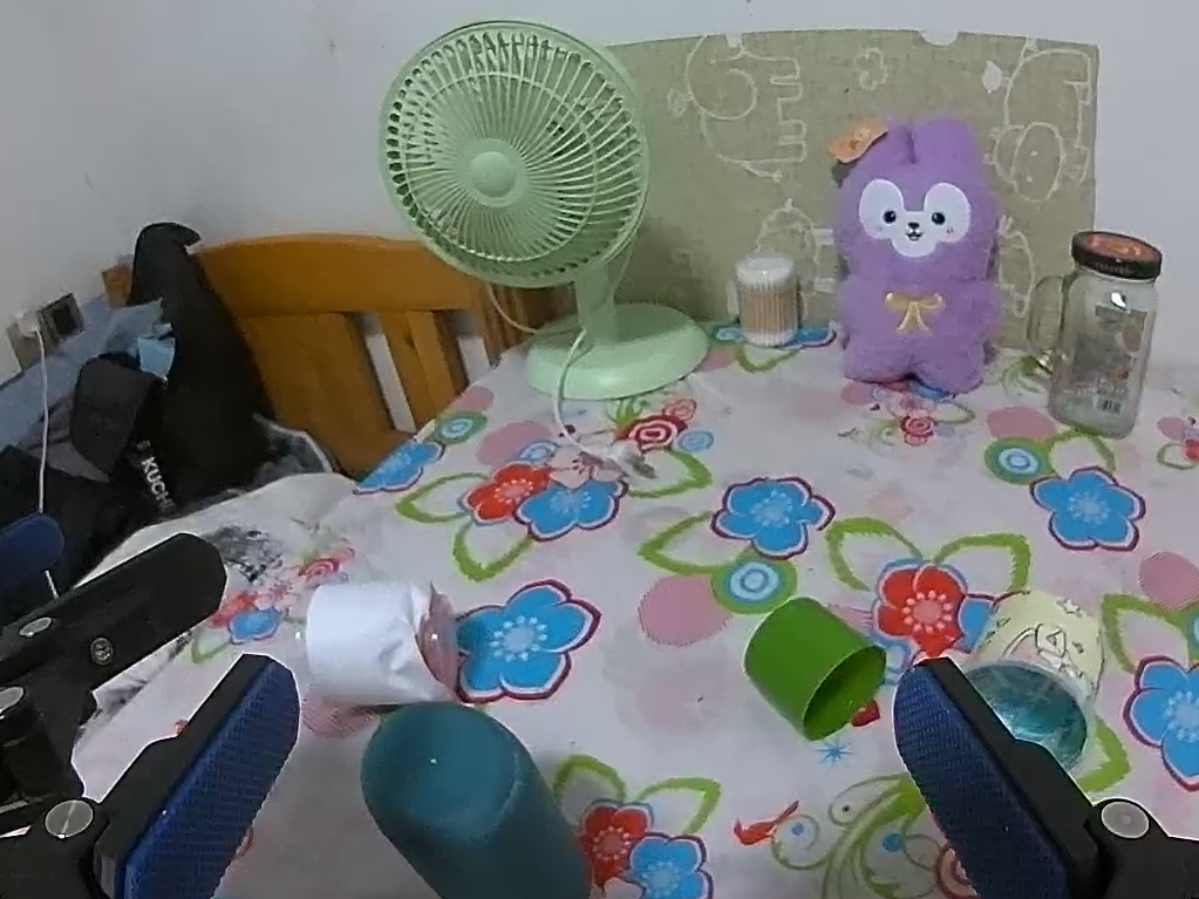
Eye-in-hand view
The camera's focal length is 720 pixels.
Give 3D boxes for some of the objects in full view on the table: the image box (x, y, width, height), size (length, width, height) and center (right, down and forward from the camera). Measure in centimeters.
1. green plastic cup: [744, 597, 141, 143], [5.7, 4.4, 5.1], [10.2, 10.2, 32.1] cm

